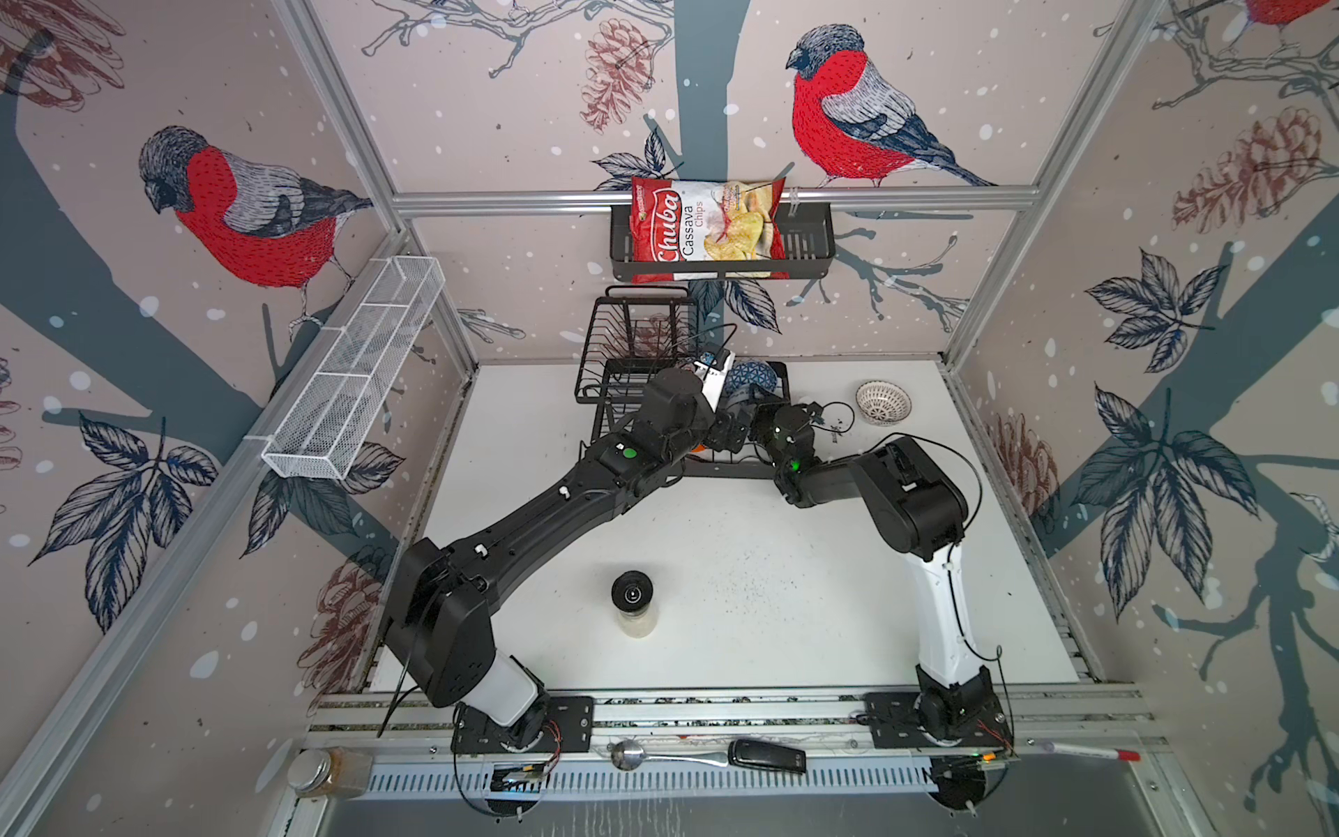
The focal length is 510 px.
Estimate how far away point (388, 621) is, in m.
0.46
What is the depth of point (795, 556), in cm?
92.4
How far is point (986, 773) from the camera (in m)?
0.70
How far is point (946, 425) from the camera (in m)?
1.12
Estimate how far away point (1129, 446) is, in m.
0.78
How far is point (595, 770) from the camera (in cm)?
71.2
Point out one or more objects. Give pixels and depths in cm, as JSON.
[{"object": "white wire mesh basket", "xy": [318, 436], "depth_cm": 71.1}, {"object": "glass jar with spice", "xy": [314, 772], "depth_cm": 61.7}, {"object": "metal spoon", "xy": [624, 755], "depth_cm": 69.6}, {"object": "red cassava chips bag", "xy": [678, 229], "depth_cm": 90.9}, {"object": "black lid jar", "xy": [632, 591], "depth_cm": 76.1}]
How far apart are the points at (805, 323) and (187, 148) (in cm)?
108.7
